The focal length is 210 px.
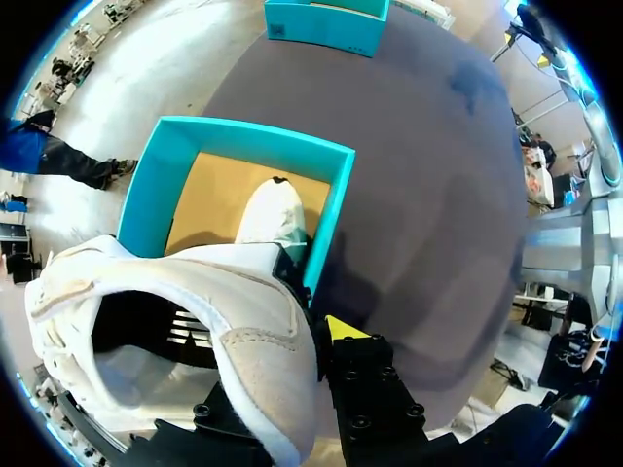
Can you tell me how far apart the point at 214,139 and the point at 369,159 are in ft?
0.927

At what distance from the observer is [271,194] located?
0.943 ft

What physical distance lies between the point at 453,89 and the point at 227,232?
736 mm

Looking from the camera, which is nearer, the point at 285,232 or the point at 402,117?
the point at 285,232

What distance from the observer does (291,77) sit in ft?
1.209

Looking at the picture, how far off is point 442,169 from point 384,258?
0.817ft

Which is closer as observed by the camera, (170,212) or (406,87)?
(170,212)

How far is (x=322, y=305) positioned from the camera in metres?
0.356

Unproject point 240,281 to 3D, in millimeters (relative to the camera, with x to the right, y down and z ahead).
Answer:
(-30, 19, 85)

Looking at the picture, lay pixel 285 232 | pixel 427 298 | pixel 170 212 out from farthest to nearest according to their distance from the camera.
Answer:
1. pixel 427 298
2. pixel 170 212
3. pixel 285 232

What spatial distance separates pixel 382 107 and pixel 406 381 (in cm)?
63.4

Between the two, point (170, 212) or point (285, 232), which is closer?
point (285, 232)

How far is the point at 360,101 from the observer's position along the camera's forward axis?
1.219ft

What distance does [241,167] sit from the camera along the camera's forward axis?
350mm

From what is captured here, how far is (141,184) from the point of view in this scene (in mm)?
228

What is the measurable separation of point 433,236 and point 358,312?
0.216 meters

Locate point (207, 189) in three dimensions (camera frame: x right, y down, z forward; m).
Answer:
(-0.192, -0.093, 0.346)

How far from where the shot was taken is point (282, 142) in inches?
9.50

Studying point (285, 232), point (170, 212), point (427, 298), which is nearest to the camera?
point (285, 232)

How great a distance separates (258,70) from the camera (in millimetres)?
366

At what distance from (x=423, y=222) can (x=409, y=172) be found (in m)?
0.105

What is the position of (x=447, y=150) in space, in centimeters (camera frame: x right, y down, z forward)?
(32.6, -20.9, 37.6)

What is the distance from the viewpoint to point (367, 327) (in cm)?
35.7
